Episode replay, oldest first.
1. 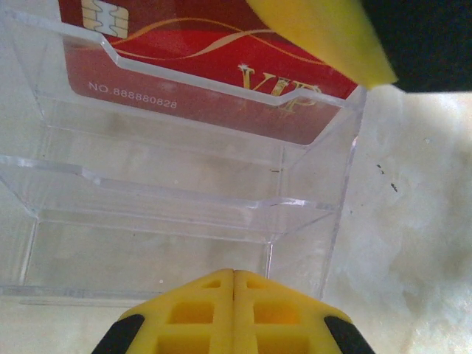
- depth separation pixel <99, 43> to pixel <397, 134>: 9.7 centimetres.
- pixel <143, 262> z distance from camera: 12.5 centimetres.
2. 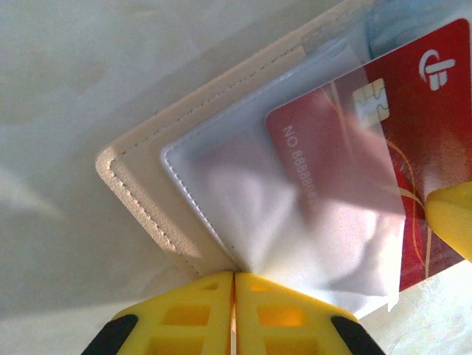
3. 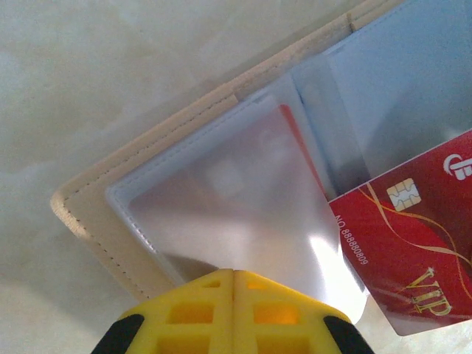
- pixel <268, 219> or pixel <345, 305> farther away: Pixel <345, 305>.
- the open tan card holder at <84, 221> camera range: 8.6 centimetres.
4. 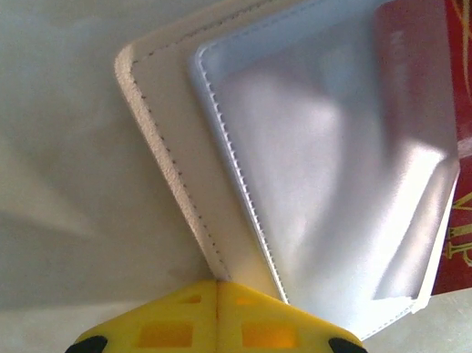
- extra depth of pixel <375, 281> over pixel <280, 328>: 3.2 centimetres.
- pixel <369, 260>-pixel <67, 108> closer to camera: Pixel <67, 108>.
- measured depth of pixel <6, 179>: 7.1 centimetres.
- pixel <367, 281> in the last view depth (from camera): 10.3 centimetres.
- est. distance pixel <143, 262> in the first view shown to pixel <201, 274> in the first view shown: 2.6 centimetres.
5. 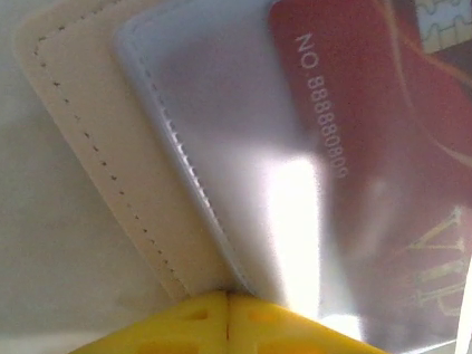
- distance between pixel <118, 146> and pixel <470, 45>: 6.2 centimetres.
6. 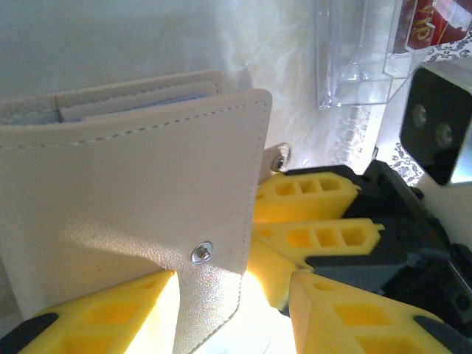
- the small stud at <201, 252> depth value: 9.6 centimetres.
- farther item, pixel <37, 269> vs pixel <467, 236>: Pixel <467, 236>.
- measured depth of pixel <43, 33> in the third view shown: 7.1 centimetres.
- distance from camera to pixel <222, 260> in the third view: 9.2 centimetres.
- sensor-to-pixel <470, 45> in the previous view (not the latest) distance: 7.3 centimetres.
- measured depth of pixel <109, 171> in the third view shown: 8.4 centimetres.
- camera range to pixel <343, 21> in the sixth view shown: 21.1 centimetres.
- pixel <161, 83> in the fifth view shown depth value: 7.0 centimetres.
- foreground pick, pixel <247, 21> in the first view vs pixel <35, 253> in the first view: Pixel <247, 21> in the first view.
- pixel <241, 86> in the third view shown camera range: 8.8 centimetres.
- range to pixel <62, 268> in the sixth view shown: 6.4 centimetres.
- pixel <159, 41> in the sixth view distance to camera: 8.5 centimetres.
